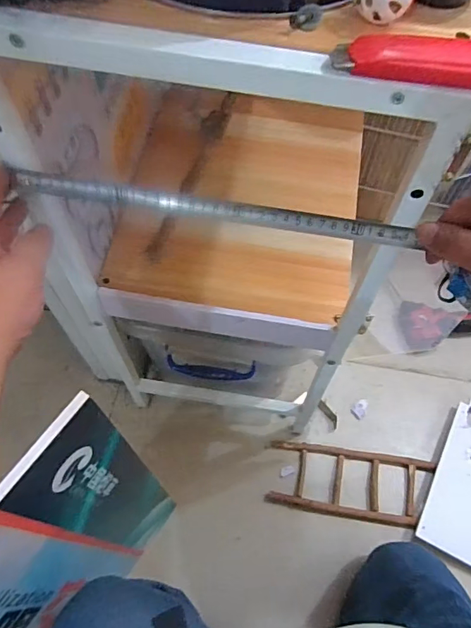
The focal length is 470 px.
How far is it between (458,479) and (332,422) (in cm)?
25.7

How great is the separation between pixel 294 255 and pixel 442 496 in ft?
1.822

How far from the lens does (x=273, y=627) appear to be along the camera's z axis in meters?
0.738

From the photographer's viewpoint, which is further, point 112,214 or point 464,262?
point 112,214

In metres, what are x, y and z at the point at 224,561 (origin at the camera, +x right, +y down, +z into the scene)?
(-0.019, 0.443, 0.795)

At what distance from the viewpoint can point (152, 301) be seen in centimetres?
60.2

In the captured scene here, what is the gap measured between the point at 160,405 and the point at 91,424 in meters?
0.582

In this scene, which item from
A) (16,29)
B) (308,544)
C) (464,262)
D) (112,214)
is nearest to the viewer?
(16,29)

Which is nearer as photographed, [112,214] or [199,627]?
[199,627]

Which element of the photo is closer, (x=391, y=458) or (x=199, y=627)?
(x=199, y=627)

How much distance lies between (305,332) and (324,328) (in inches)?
1.08

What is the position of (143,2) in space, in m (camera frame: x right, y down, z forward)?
(-0.060, -0.200, 0.329)

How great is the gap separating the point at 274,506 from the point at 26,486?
601mm

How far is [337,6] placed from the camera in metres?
0.319

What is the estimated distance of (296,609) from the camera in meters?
0.750

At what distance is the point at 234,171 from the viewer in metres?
0.758

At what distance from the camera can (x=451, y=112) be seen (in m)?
0.298

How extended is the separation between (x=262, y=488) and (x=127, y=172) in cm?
59.2

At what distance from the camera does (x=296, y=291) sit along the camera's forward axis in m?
0.655

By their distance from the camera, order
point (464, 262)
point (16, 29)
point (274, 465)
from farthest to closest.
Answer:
point (274, 465)
point (464, 262)
point (16, 29)

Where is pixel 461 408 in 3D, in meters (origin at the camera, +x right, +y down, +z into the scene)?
(0.465, 0.197, 0.939)

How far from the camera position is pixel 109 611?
1.545 feet

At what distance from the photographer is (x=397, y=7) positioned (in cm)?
30.0
